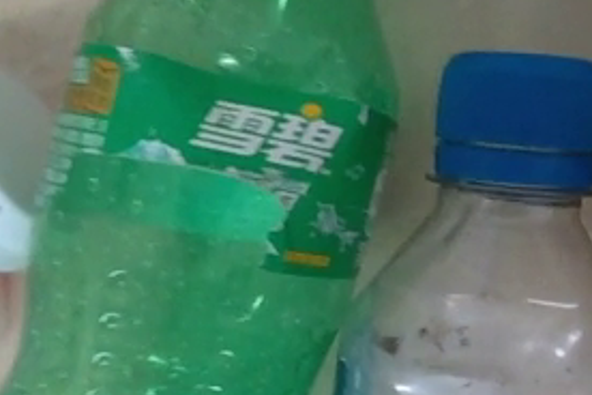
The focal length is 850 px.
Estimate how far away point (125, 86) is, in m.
0.13
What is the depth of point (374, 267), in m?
0.19
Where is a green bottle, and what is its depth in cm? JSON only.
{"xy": [226, 127], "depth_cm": 13.5}
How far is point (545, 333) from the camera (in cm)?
14.1
